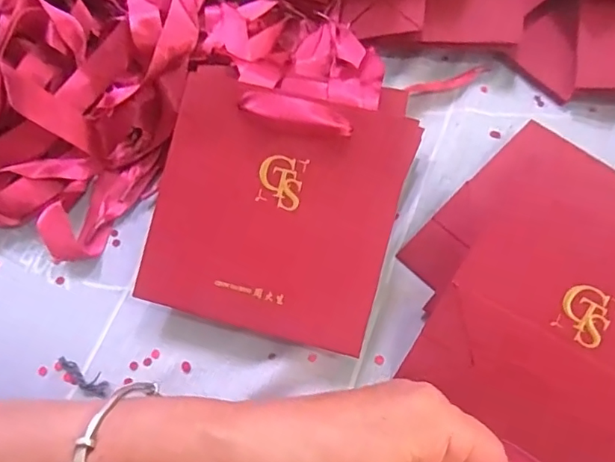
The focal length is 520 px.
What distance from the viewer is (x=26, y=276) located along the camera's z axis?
338 millimetres

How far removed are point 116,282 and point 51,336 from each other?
0.05 meters

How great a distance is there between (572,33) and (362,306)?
0.893 ft

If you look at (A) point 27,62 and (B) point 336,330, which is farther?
(A) point 27,62

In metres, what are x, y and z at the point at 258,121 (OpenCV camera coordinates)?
(-0.029, -0.062, 0.308)

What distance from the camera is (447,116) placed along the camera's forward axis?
0.39 metres

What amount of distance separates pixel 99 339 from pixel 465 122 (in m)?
0.29

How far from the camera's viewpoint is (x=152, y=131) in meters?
0.38

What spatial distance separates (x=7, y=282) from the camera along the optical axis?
1.104 ft

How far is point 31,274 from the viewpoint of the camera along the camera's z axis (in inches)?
13.35

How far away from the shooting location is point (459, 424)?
0.20m

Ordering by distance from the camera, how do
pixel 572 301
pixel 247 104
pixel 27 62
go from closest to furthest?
1. pixel 572 301
2. pixel 247 104
3. pixel 27 62

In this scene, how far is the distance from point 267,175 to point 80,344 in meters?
0.16

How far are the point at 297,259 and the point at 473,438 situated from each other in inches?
5.51

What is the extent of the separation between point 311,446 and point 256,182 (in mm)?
165

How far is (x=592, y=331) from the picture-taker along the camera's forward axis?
272 mm

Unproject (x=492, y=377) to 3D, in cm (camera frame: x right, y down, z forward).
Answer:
(10.0, 7.9, 27.2)

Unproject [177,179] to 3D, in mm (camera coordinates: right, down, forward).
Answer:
(-77, -29, 311)

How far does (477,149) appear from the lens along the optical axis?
37.4 centimetres

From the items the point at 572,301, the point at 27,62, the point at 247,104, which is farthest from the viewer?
the point at 27,62

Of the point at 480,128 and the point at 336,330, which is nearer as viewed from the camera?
the point at 336,330

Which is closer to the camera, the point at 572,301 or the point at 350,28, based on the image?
the point at 572,301

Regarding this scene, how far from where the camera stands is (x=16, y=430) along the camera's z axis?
20.9 cm
